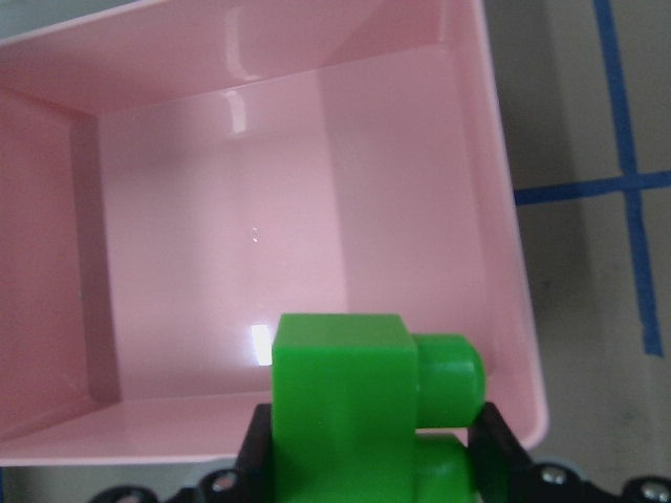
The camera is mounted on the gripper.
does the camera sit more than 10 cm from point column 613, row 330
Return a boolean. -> true
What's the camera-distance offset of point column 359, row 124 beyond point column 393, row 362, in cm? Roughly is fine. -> 22 cm
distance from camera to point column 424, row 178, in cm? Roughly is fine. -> 33 cm
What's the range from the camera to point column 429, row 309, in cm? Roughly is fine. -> 32 cm
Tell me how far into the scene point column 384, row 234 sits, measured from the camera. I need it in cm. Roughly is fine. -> 33 cm
